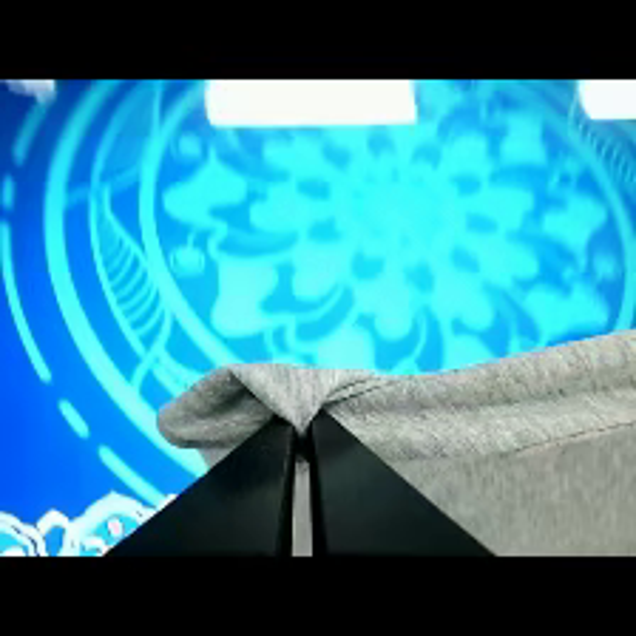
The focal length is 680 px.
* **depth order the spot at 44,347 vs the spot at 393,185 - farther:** the spot at 393,185
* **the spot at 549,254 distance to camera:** 30.0 inches
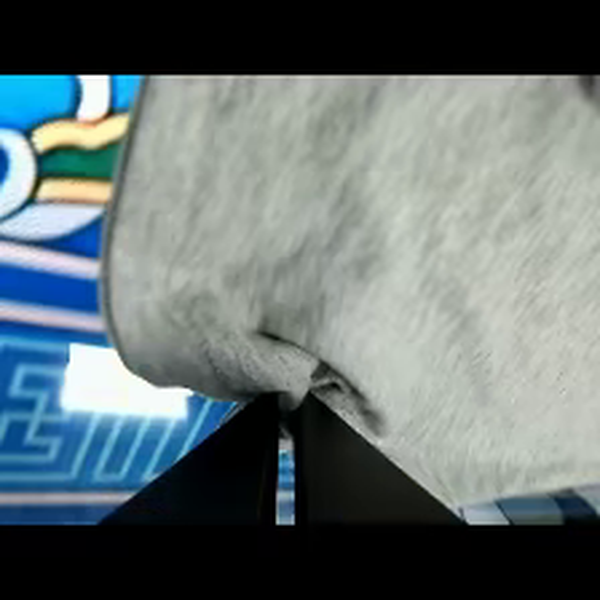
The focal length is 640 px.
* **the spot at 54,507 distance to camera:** 7.3 inches
